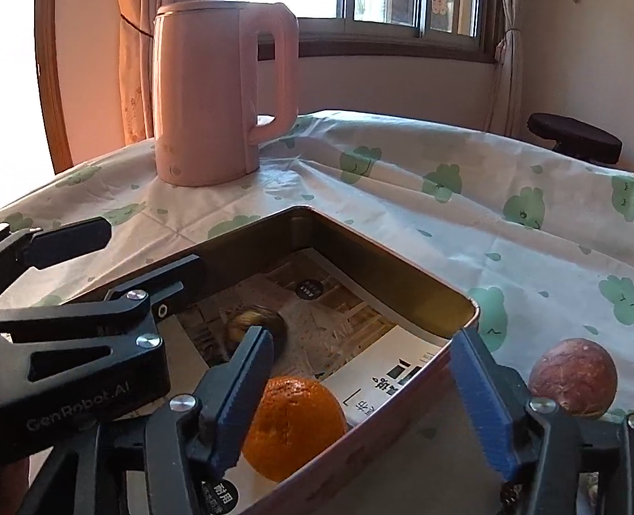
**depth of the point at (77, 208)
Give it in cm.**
around 35.0 cm

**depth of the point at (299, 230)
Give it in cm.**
around 25.6 cm

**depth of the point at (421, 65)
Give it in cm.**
around 149.9 cm

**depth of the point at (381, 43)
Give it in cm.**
around 130.1 cm

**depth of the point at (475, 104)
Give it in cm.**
around 187.5 cm

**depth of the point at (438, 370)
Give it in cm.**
around 14.2 cm

